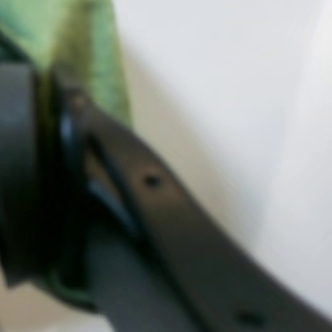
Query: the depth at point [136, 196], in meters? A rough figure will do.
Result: I'd estimate 0.08m.
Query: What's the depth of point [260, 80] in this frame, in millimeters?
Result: Somewhere near 247mm.
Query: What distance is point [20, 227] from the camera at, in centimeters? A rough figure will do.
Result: The camera is 9cm from point [20, 227].
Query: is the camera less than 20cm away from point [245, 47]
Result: Nope.
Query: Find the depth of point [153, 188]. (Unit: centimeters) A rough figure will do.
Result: Roughly 8cm.
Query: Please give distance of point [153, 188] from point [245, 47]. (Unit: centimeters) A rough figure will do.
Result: I get 18cm.
